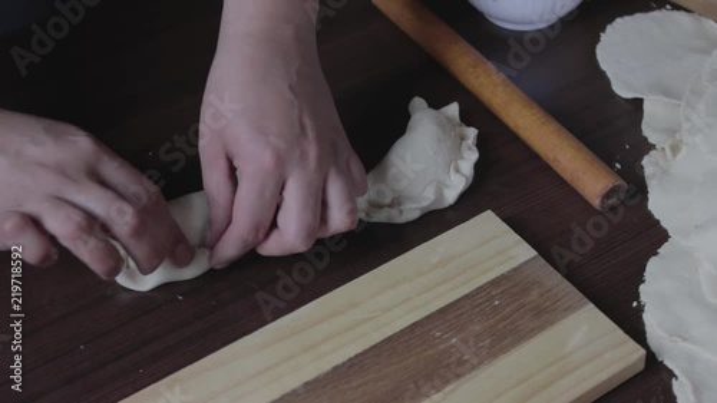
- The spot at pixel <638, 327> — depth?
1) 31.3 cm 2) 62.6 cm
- 2
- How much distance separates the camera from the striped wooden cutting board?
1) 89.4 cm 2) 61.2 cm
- 2
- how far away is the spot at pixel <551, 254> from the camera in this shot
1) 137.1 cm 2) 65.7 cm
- 2
